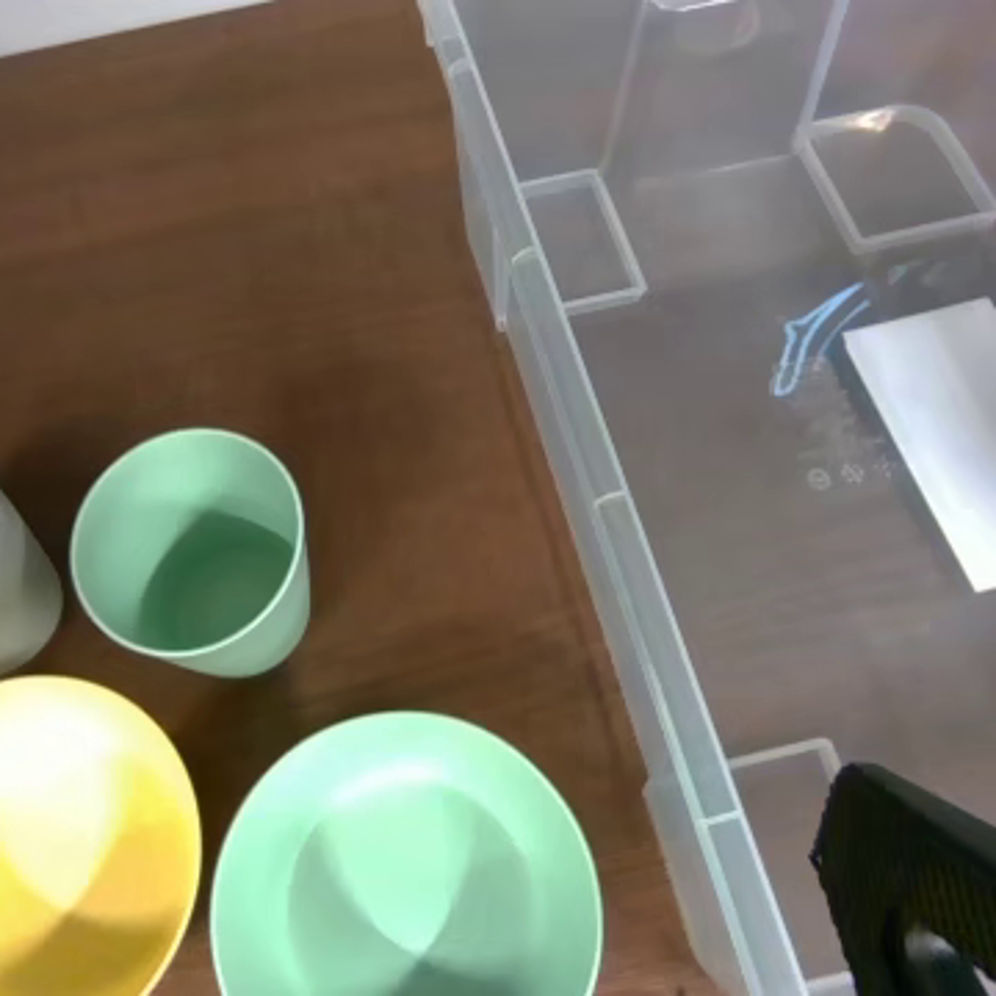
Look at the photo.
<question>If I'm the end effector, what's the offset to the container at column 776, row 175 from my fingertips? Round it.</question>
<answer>Right by 0.18 metres, up by 0.02 metres and forward by 0.39 metres</answer>
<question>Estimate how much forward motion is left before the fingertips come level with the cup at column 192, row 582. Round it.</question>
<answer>0.24 metres</answer>
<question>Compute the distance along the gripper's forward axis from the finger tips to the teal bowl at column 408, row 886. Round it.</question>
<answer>0.16 metres</answer>
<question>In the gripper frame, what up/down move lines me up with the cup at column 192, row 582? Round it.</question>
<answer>Down by 0.12 metres</answer>
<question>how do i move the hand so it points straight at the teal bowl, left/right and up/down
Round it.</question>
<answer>Right by 0.00 metres and down by 0.19 metres</answer>
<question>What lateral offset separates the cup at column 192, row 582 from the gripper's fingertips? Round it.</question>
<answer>Left by 0.08 metres</answer>
